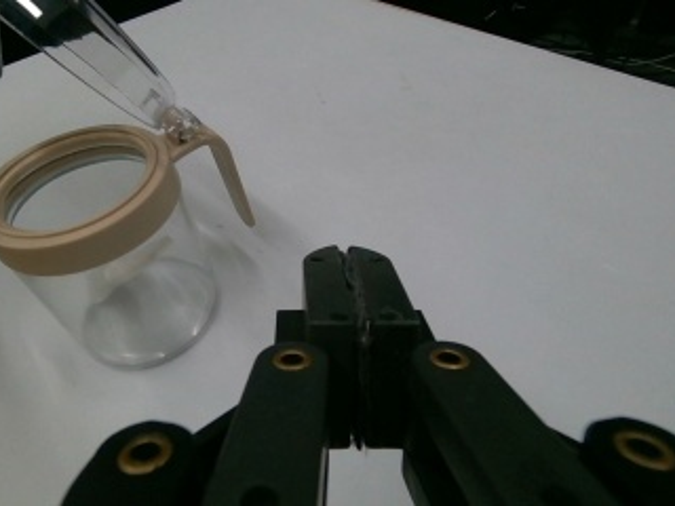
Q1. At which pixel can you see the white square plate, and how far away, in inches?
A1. This image doesn't seem to have a white square plate in it.

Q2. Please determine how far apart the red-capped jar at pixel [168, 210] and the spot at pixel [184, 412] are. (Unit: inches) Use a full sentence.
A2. I don't see any red-capped jar in this image.

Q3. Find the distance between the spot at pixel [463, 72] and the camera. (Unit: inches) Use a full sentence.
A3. The spot at pixel [463, 72] lies at roughly 15.8 inches from the camera.

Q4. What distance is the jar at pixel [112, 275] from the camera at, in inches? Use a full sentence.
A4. As far as I can tell, the jar at pixel [112, 275] is 6.9 inches from the camera.

